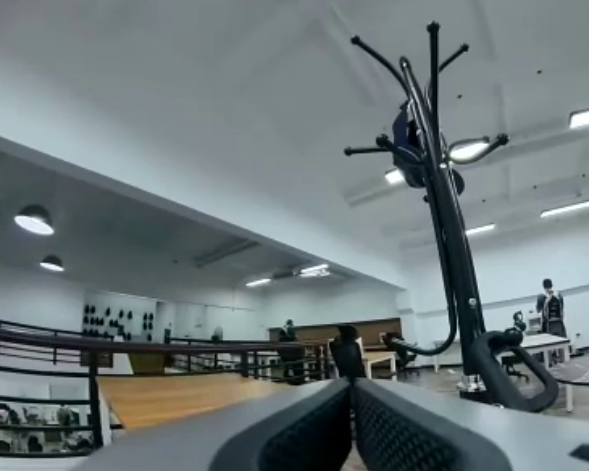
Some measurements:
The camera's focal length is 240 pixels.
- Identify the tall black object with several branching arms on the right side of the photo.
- It is a coat stand.
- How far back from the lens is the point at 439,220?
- It's roughly 37cm from the lens.
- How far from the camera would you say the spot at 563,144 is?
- That's 226cm.
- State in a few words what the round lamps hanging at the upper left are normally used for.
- Lighting the room
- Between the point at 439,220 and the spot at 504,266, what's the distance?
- It's about 603cm.
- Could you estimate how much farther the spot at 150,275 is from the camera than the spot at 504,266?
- 159cm.
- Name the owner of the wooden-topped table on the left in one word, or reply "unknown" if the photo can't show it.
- Unknown
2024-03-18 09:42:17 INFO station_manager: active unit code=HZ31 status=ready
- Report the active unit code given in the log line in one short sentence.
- The active unit code is HZ31.
